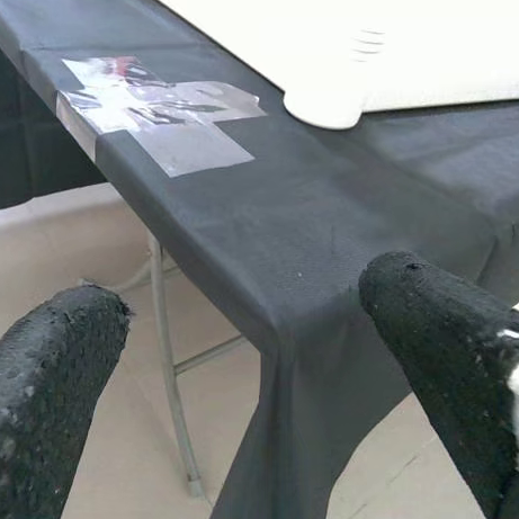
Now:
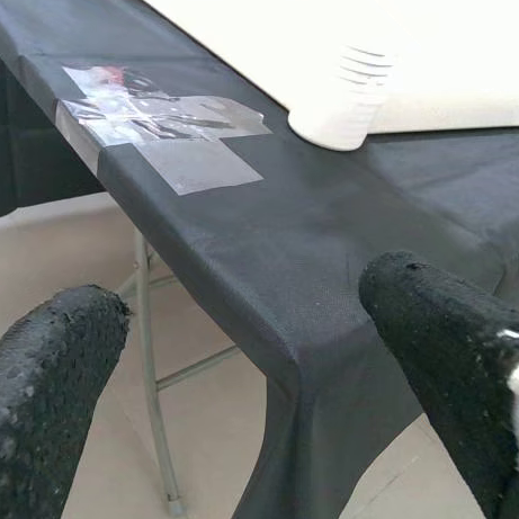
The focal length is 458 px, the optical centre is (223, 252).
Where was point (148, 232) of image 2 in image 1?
[143, 215]
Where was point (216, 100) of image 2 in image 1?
[212, 85]
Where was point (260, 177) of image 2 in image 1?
[252, 157]
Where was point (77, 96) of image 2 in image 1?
[75, 87]
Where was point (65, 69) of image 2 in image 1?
[65, 61]
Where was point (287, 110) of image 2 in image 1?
[283, 92]
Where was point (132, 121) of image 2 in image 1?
[128, 108]
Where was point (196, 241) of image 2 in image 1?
[186, 220]
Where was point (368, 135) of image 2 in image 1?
[364, 114]
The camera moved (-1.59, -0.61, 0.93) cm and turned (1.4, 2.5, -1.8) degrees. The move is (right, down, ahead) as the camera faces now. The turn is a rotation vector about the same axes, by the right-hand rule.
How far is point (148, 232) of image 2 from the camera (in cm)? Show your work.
Match in image 1: (143, 215)
Lens distortion: small
Without the rotation = (143, 215) rotated by (-1.4, -2.5, 1.8) degrees = (123, 223)
Parallax in x = 123 - 148 = -25 px
Pixels from centre = 123 - 223 = -100 px
Depth = (focal length · move right - pixels from centre · move ahead) / parallax = (458 · (-1.59) - (-100) · 0.93) / (-25) = (-728.22 - (-93)) / (-25) = -635.22 / (-25) = 25.4 cm
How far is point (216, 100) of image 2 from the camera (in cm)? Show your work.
Match in image 1: (212, 85)
Lens distortion: small
Without the rotation = (212, 85) rotated by (-1.4, -2.5, 1.8) degrees = (197, 97)
Parallax in x = 197 - 216 = -19 px
Pixels from centre = 197 - 223 = -26 px
Depth = (focal length · move right - pixels from centre · move ahead) / parallax = (458 · (-1.59) - (-26) · 0.93) / (-19) = (-728.22 - (-24.18)) / (-19) = -704.04 / (-19) = 37.1 cm
